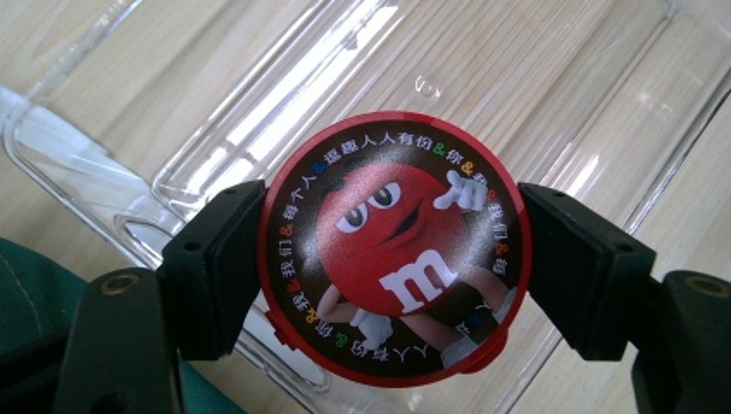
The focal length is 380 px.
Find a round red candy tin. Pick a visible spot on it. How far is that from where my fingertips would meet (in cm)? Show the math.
Where the fingertips would meet: at (398, 213), depth ≈ 11.2 cm
Round red candy tin: at (393, 232), depth ≈ 7.3 cm
Ahead = object depth - fingertip depth = 7.3 - 11.2 = -3.9 cm
Right of the fingertips ≈ -0.4 cm
Down from the fingertips ≈ 0.3 cm
Straight-line distance = √(ahead² + right² + down²) = √((-3.9)² + (-0.4)² + 0.3²) = 3.9 cm
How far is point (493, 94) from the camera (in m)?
0.193
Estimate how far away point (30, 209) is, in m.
0.180
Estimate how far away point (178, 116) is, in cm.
18.8
